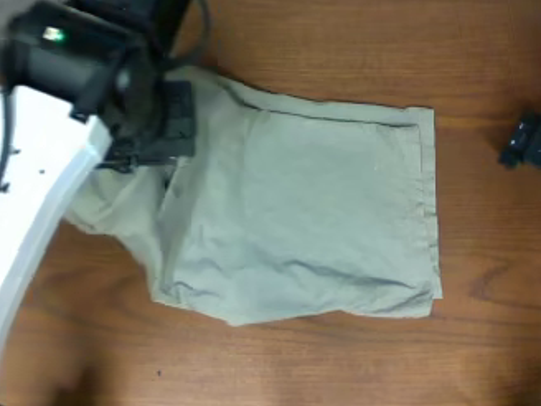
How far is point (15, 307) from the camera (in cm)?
44.5
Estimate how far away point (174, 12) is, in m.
0.54
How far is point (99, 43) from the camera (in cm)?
44.7
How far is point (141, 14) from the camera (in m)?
0.51
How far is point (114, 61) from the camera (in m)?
0.44
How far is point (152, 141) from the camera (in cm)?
60.7
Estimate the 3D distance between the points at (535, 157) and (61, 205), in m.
0.54
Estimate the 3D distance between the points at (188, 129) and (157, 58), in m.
0.08
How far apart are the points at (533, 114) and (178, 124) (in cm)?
42.8
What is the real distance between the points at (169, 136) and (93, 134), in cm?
18.2
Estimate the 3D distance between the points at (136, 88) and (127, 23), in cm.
6.4
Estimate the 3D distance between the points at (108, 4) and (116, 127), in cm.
9.4
